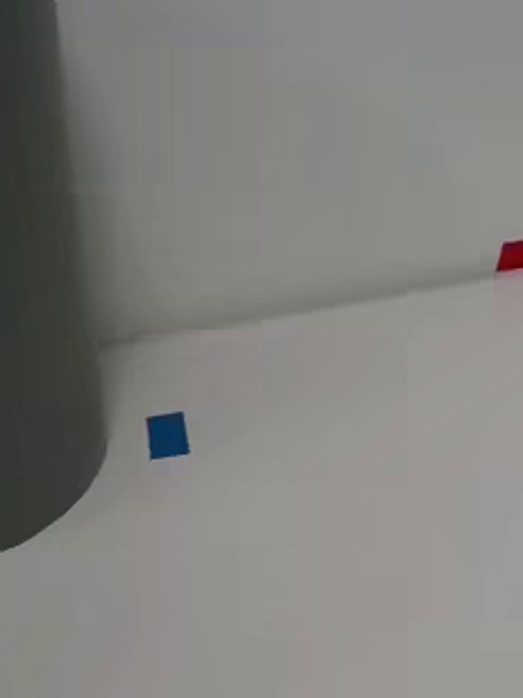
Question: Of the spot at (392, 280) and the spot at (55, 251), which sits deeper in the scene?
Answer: spot at (392, 280)

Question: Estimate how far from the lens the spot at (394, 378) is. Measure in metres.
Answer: 0.473

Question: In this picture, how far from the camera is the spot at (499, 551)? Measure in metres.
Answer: 0.351

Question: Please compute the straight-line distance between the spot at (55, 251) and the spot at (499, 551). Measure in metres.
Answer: 0.210

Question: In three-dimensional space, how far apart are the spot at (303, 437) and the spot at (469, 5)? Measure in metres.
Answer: 0.239

